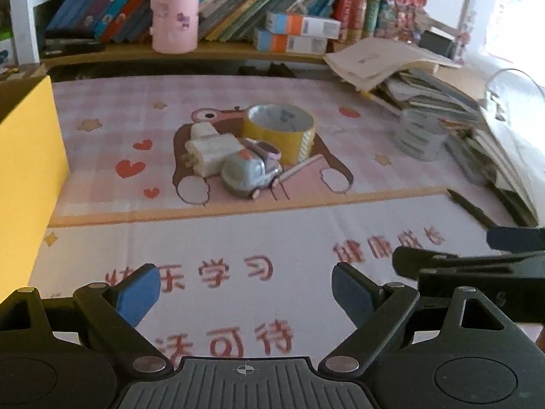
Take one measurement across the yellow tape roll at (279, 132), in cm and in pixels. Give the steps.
Actual size ~ 9.3 cm
Edge pixels: (252, 106), (311, 149)
Size in the image = sqrt((311 - 252)**2 + (149 - 106)**2) = 73 px
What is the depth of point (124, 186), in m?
0.328
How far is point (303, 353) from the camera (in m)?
0.212
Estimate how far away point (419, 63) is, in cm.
49.3
